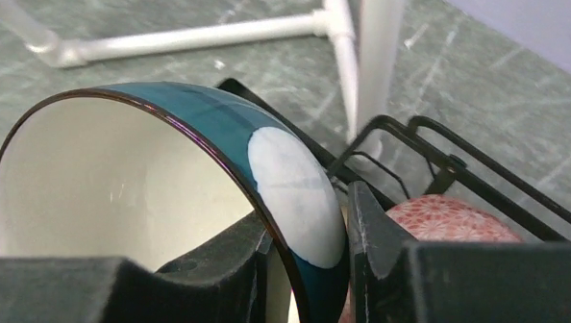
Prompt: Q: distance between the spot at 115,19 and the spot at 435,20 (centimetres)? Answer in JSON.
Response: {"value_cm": 44.4}

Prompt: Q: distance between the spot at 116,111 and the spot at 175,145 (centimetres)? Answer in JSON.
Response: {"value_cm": 3.0}

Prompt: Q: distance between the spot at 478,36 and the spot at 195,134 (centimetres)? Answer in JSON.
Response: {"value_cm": 53.5}

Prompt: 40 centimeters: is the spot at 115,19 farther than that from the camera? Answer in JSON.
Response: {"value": true}

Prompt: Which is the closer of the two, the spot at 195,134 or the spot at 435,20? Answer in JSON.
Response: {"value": "spot at 195,134"}

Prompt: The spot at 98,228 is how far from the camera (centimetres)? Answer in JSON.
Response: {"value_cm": 17.3}

